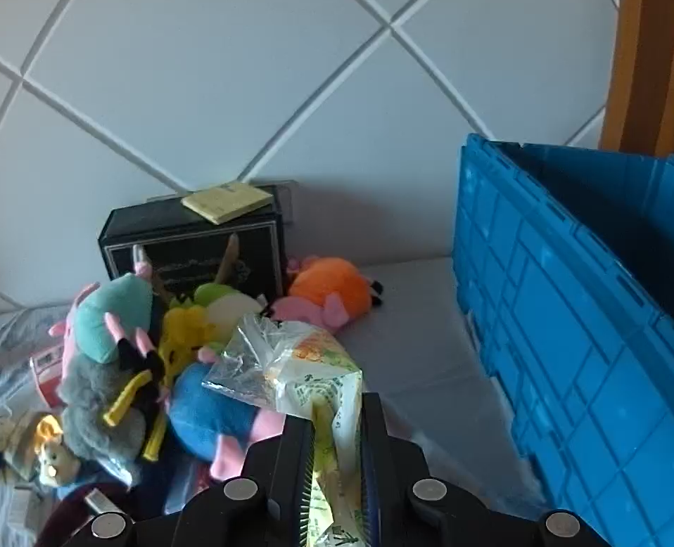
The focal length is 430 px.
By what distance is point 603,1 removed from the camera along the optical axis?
0.612 meters

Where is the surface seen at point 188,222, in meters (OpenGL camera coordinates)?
(-0.217, 0.076, -0.606)

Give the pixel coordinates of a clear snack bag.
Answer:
(306, 375)

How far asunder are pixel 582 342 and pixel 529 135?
1.955ft

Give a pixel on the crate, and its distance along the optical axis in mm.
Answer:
(591, 361), 284 mm

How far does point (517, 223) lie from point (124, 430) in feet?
1.500

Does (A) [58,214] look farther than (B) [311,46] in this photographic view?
Yes

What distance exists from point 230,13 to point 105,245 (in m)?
0.394

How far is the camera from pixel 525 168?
1.844ft

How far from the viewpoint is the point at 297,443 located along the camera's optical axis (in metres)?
0.093

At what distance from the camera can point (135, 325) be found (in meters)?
0.437

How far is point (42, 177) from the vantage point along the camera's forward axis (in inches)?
24.38

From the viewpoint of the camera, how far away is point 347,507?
10.1 cm

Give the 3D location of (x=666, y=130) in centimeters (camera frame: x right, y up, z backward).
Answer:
(65.8, 29.5, -65.0)

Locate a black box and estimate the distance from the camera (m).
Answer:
(197, 248), 0.615 m

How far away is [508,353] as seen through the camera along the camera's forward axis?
16.85 inches

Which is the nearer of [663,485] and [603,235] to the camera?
[663,485]

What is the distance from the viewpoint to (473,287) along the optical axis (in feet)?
1.743

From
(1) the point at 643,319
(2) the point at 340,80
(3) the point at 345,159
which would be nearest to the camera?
(1) the point at 643,319

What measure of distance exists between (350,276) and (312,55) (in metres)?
0.355
